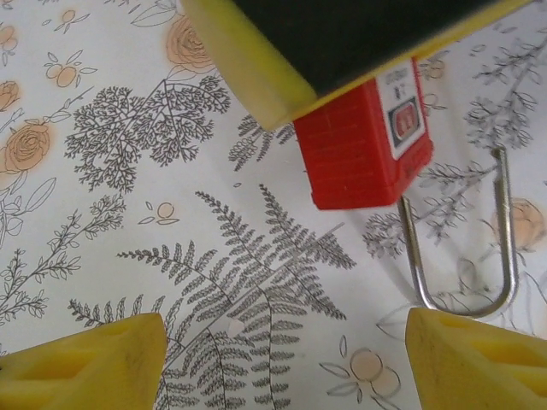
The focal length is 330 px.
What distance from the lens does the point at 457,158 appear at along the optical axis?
12.7cm

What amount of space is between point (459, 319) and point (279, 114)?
0.221ft

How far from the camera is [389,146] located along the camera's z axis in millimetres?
69

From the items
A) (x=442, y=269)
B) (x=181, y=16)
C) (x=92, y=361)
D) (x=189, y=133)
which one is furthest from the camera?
(x=181, y=16)

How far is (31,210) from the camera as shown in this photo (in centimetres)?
15.9

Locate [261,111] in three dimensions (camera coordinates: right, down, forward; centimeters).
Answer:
(-0.3, -1.8, 6.3)

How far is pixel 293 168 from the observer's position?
138mm

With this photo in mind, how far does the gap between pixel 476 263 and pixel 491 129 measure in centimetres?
5.3

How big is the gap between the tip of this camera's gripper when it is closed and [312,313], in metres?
0.031

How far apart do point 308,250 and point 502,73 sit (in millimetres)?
105

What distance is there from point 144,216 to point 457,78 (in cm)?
14.5

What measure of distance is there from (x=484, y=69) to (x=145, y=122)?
0.150m

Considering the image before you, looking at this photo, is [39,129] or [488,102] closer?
[488,102]

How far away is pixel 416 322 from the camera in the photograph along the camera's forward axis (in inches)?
3.35

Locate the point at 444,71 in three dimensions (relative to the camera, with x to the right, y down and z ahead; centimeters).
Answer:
(7.0, -5.6, 13.7)

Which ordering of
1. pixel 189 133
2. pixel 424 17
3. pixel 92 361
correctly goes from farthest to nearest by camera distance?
pixel 189 133 > pixel 92 361 > pixel 424 17

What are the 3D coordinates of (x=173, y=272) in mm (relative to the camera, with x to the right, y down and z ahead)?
(-42, 28, 136)

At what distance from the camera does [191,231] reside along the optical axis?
140 mm

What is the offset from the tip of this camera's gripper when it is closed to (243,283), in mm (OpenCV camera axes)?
(-15, -4, 36)

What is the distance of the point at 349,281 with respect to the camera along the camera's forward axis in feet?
0.401

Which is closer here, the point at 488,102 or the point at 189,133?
the point at 488,102

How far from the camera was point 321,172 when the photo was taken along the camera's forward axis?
0.076 meters

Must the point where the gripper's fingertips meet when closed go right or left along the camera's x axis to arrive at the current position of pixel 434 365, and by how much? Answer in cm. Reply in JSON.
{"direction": "right", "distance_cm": 3.5}

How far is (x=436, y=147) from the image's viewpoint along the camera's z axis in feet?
0.425

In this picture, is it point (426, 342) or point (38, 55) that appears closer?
point (426, 342)

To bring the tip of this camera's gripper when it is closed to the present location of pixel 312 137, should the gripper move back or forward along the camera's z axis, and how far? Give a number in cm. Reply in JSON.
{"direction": "back", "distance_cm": 2.0}

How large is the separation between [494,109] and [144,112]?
0.502 feet
